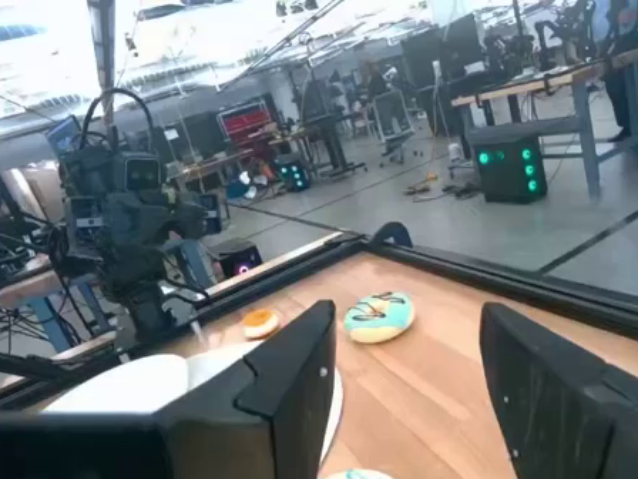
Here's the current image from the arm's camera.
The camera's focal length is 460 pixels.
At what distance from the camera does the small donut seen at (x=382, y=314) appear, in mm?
Its depth is about 523 millimeters.

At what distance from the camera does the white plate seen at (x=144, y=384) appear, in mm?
Its depth is about 566 millimeters.

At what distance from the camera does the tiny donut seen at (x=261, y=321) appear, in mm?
Its depth is about 680 millimeters.

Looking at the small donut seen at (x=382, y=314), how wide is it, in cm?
I'd estimate 8.1 centimeters.

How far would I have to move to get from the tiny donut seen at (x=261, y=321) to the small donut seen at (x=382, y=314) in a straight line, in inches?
Best guess: 9.3 inches.

